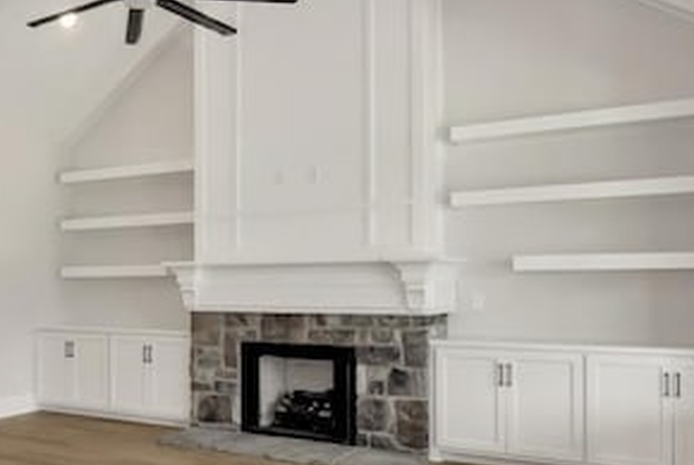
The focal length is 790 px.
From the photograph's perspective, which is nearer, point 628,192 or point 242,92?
point 628,192

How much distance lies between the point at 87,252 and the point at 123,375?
1437mm

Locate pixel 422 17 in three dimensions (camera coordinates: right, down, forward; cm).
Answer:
(49, -148, 571)

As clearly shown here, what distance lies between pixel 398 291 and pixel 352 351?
1.94 feet

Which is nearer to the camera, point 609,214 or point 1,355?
point 609,214

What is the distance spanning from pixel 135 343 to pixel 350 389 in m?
2.10

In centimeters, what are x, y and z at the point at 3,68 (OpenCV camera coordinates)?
(-292, -140, 642)

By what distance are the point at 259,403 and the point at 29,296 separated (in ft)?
8.61

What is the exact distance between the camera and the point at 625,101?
5602mm

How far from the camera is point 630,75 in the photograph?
5.60 m

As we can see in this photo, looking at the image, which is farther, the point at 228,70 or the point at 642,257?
the point at 228,70

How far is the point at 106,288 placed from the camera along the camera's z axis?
7.49m

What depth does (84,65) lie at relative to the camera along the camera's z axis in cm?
705

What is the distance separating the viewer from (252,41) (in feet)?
20.4

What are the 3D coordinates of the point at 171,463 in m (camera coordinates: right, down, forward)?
(-1.22, 1.60, 5.33)

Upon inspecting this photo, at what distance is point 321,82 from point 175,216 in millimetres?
1768

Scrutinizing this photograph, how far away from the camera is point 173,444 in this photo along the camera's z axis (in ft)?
19.2

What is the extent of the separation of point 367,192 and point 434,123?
676 mm

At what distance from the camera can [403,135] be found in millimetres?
5726

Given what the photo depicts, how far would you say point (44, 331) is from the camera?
7.25 m

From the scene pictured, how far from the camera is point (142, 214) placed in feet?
24.0
